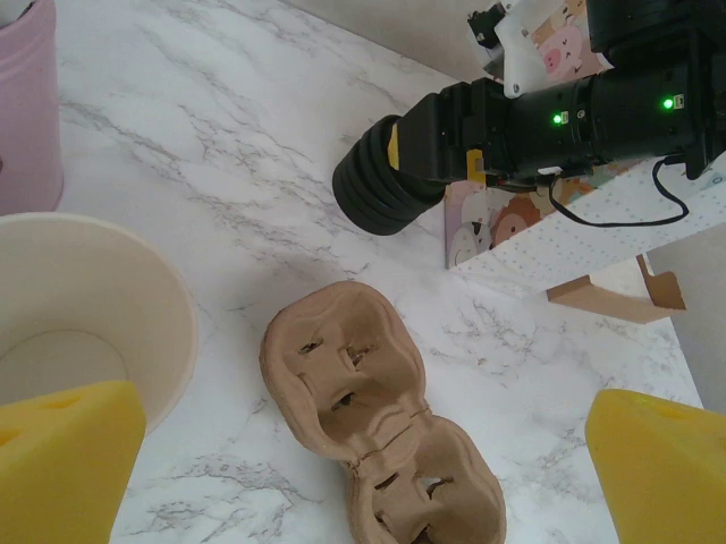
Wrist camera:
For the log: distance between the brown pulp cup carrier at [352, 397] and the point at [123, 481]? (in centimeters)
Roughly 24.5 cm.
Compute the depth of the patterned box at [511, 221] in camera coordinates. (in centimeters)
Depth: 40.7 cm.
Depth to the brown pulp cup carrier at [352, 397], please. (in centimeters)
The camera is 32.5 cm from the brown pulp cup carrier at [352, 397].
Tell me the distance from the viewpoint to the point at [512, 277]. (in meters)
Estimated at 0.458 m.
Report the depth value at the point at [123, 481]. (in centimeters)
That's 8.9 cm.
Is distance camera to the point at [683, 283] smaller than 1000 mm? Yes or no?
Yes.
